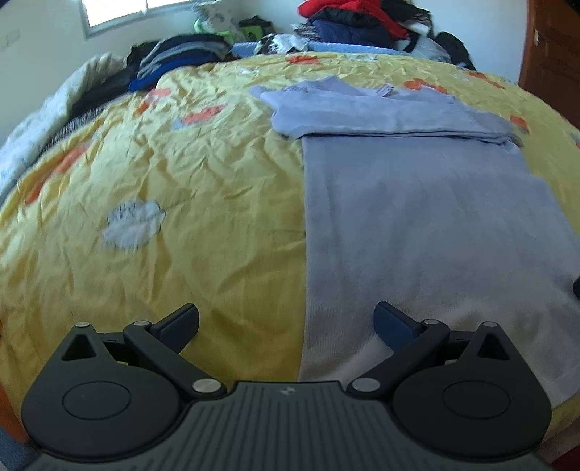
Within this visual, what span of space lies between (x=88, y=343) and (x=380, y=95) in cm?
44.9

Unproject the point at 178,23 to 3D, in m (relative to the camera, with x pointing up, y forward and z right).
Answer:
(1.810, 1.569, -0.896)

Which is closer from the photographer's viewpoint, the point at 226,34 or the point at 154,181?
the point at 154,181

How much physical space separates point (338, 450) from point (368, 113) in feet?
1.136

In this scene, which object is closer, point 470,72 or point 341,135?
point 341,135

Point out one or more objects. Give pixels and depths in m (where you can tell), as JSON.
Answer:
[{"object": "wooden door", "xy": [554, 43]}, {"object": "light purple-grey sweater", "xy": [416, 202], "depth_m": 0.197}, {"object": "yellow bedspread", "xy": [181, 174], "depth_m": 0.250}]

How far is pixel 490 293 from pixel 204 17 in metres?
2.313

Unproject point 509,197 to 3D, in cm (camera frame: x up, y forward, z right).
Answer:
(4.2, 19.6, 21.8)

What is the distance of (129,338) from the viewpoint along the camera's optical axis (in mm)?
76

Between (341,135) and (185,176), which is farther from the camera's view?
(341,135)

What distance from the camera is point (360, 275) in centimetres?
15.9

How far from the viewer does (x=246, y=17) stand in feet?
6.620

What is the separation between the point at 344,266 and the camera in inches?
6.48

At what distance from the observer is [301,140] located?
0.907 ft

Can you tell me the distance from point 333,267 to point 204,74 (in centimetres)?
59.0

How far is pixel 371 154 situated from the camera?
246 millimetres

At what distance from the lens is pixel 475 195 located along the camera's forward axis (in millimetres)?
200

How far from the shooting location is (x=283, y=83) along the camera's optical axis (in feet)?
1.399
